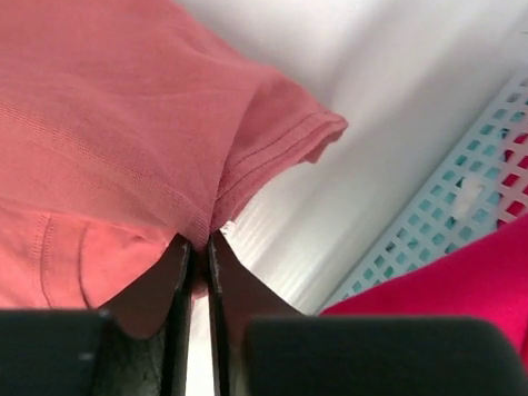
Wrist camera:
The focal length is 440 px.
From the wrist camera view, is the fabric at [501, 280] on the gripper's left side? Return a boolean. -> False
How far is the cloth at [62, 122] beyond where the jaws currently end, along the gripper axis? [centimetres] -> 3.3 centimetres
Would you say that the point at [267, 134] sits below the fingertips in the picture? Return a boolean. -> False
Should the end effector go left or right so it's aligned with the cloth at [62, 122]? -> Left
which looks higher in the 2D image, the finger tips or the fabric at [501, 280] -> The finger tips
